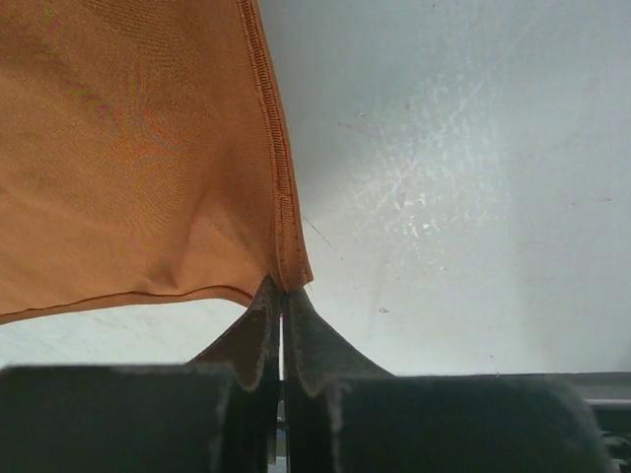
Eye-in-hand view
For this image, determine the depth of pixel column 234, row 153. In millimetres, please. 141 mm
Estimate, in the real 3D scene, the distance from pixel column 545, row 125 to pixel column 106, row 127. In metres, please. 0.14 m
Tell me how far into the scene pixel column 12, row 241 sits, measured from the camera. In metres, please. 0.20 m
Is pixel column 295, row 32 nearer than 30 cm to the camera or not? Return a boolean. True
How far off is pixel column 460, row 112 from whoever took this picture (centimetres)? 13 cm
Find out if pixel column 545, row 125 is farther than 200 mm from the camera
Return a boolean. False
